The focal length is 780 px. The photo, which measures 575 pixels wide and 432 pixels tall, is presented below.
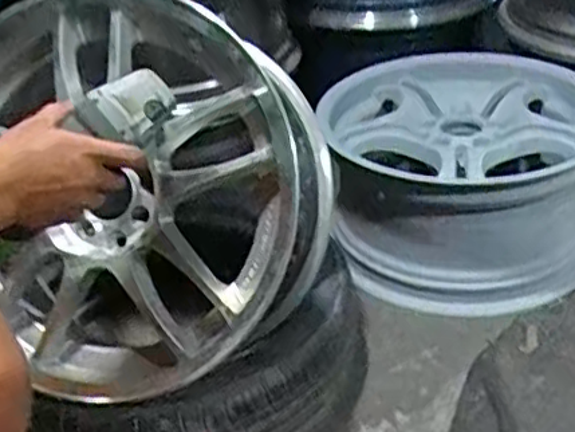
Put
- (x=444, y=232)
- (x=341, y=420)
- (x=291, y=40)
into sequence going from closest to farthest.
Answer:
(x=341, y=420) → (x=444, y=232) → (x=291, y=40)

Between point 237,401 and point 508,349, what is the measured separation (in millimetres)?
429

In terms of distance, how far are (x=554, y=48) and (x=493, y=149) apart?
0.418m

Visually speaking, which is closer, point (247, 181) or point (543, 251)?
point (247, 181)

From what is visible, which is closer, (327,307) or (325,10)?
(327,307)

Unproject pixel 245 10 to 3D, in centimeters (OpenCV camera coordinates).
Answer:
(-7.6, -37.7, 142.7)

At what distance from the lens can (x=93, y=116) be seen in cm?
68.2

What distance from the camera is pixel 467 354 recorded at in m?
1.092

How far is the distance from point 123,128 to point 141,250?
21.0 centimetres

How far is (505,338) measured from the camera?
3.695 feet

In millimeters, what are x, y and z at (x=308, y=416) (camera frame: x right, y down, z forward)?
(26, 244, 946)

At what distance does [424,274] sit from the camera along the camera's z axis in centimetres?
117.0

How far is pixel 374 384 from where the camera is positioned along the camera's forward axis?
3.497 ft

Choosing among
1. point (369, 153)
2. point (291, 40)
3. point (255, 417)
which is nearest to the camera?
point (255, 417)

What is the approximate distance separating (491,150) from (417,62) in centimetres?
28.2

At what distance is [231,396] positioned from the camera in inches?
34.65

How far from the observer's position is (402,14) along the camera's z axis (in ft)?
5.365

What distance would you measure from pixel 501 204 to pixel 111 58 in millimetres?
613

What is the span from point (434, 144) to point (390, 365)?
353 mm

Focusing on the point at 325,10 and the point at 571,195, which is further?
the point at 325,10

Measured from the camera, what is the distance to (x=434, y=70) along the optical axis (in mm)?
1378

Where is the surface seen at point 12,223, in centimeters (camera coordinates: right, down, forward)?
(-24.1, 0.6, 68.4)

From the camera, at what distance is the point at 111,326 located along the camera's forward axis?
1009 millimetres
